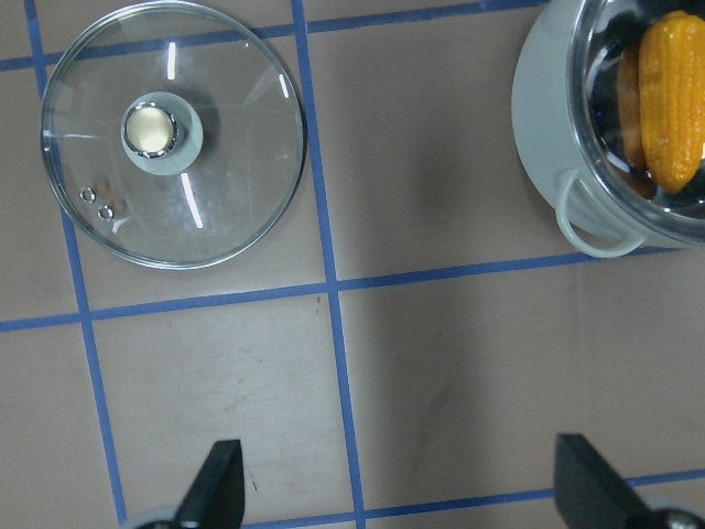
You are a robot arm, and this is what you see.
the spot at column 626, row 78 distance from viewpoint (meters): 0.423
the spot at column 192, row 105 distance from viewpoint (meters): 0.466
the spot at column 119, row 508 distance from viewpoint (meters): 0.517
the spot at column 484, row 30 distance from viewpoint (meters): 0.462
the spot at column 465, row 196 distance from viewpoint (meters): 0.481
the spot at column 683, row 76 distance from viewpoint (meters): 0.383
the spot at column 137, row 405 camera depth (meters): 0.503
